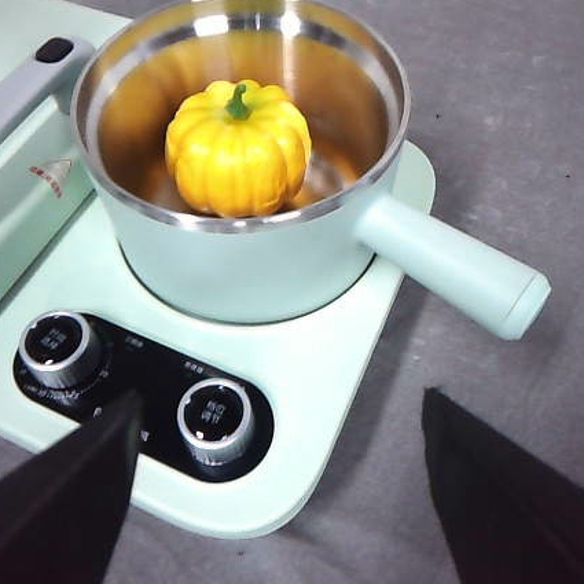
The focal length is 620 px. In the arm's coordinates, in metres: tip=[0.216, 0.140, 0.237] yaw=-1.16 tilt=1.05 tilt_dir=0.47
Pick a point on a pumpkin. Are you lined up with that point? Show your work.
Pumpkin: pixel (238, 150)
Going straight down, the gripper lands: below the picture
Offset right in the picture ≈ -0.032 m
Offset up in the picture ≈ 0.191 m
Picture right, in the arm's axes = (cos(yaw), sin(yaw)) = (cos(-1.16), sin(-1.16)) = (0.399, -0.917)
Picture up, in the arm's axes = (-sin(yaw), cos(yaw)) = (0.917, 0.399)
Move = offset right × picture right + offset up × picture up = -0.032 × (0.399, -0.917) + 0.191 × (0.917, 0.399) = (0.162, 0.106) m
Goal = tip + move = (0.216, 0.140) + (0.162, 0.106) = (0.378, 0.246) m
Distance to move = √(0.162² + 0.106²) = 0.194 m
Lined up (within 0.02 m)? 0.194 ≥ 0.02, so no
